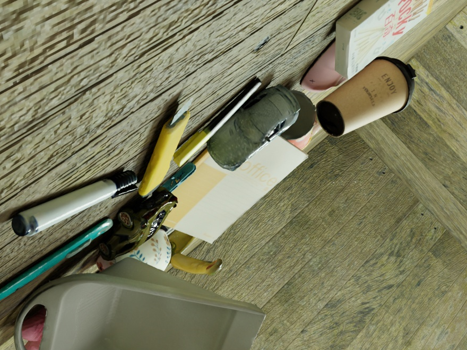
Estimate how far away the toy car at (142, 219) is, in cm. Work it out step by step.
Opposite edges: (102, 256), (168, 190)
True size parallel to the image plane ≈ 11.8 cm
Apparent size = √((168 − 102)² + (256 − 190)²) = 93 px
Focal length ≈ 490 px
Distance = focal length × true size ÷ apparent size = 490 × 11.8 ÷ 93 = 62.2 cm
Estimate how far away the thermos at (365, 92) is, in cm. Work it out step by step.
Opposite edges: (325, 132), (411, 66)
True size parallel to the image plane ≈ 16.3 cm
Apparent size = √((411 − 325)² + (132 − 66)²) = 108 px
Distance = focal length × true size ÷ apparent size = 490 × 16.3 ÷ 108 = 74.0 cm
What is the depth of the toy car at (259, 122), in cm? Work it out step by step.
Opposite edges: (212, 159), (294, 95)
True size parallel to the image plane ≈ 12.2 cm
Apparent size = √((294 − 212)² + (159 − 95)²) = 104 px
Distance = focal length × true size ÷ apparent size = 490 × 12.2 ÷ 104 = 57.5 cm
